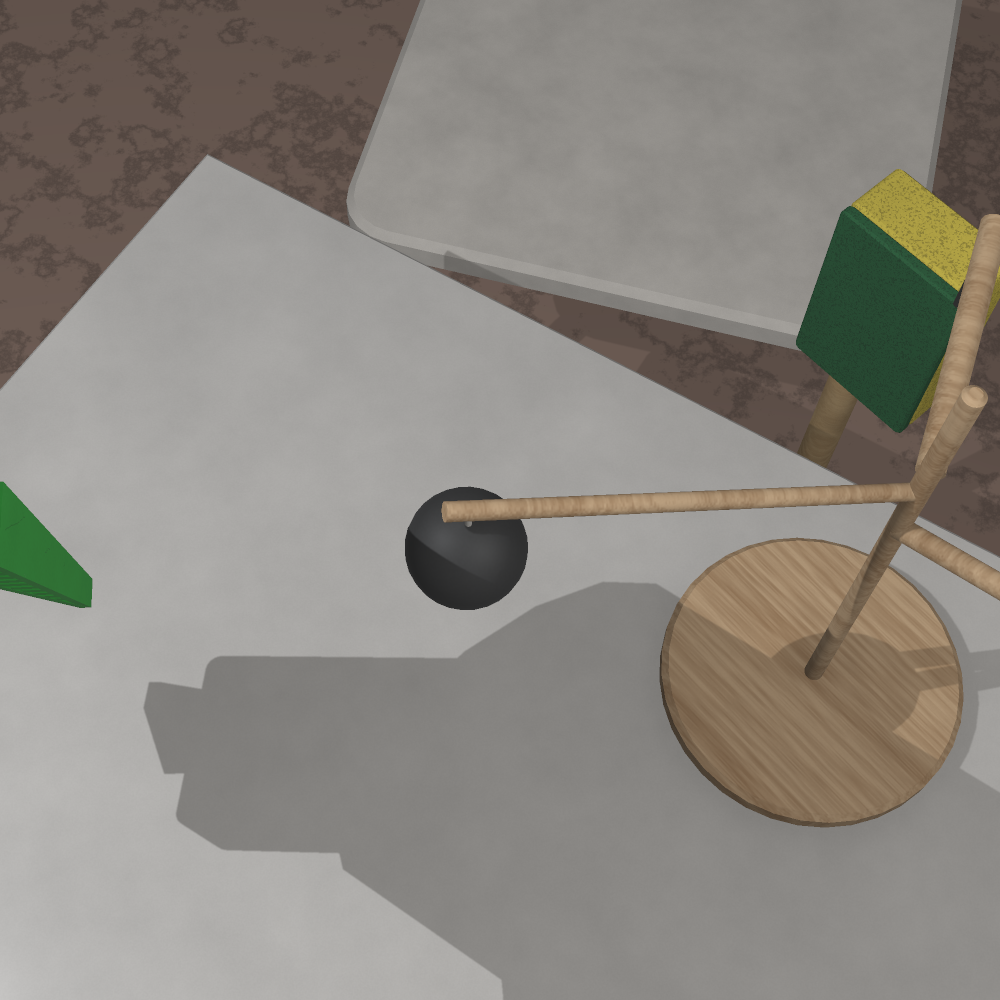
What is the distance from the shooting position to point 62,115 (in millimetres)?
1799

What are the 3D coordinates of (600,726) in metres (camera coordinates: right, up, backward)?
(0.047, -0.106, -0.722)

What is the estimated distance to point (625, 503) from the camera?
20.52 inches

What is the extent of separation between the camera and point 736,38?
1269 mm

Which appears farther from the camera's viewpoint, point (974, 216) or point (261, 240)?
point (974, 216)

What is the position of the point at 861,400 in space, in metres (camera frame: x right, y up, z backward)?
(0.169, 0.047, -0.722)

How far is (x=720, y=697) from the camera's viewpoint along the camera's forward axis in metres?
0.716

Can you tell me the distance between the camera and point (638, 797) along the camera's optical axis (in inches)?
27.83

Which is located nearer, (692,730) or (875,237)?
(875,237)

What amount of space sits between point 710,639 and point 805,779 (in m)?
0.078

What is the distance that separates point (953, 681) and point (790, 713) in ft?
0.262

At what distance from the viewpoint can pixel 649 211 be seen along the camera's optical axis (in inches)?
46.64

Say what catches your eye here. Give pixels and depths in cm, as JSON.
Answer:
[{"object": "sponge", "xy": [890, 297], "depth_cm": 65.8}]

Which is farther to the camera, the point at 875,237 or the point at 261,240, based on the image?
the point at 261,240

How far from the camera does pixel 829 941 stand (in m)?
0.680

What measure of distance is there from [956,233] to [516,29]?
70.4 cm

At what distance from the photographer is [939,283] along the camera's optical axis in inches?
24.85

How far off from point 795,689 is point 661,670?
63 millimetres
